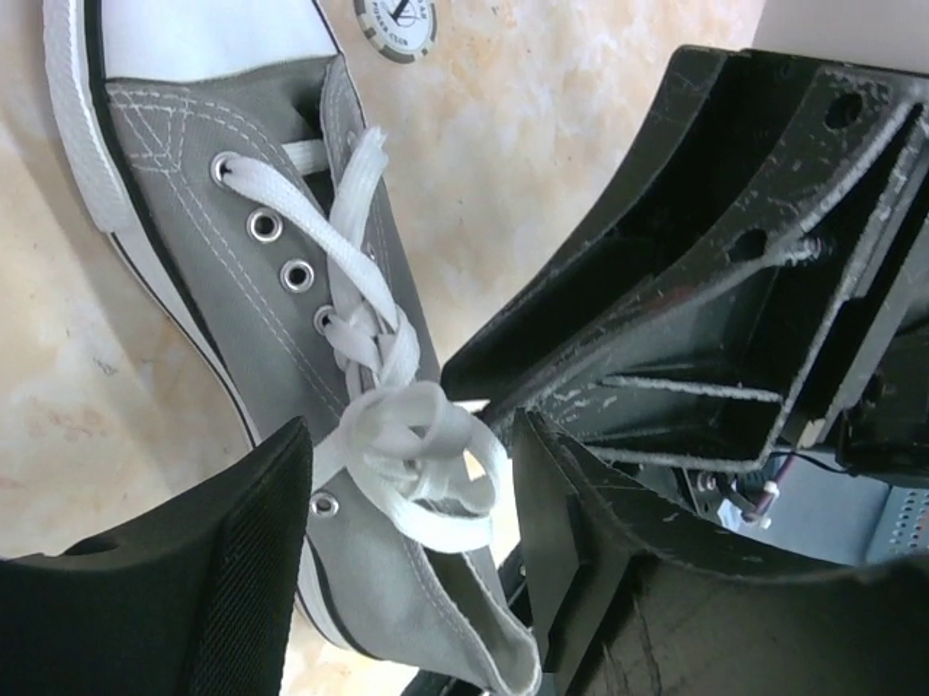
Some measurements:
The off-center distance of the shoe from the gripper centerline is 5 cm to the left.
